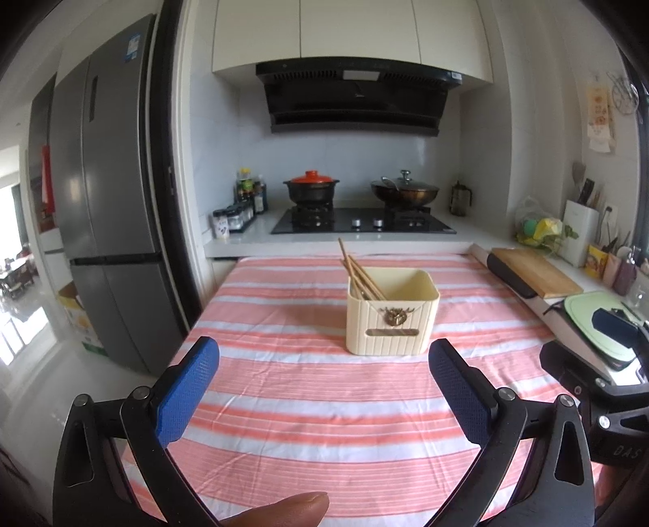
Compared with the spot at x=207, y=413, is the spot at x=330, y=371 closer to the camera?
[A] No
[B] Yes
A

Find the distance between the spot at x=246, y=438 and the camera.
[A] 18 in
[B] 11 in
B

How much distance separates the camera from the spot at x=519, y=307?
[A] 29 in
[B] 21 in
B

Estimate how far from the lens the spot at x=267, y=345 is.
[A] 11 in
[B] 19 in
B

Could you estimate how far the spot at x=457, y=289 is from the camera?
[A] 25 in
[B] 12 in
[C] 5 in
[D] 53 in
A

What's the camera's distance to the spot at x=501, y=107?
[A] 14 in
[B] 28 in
B

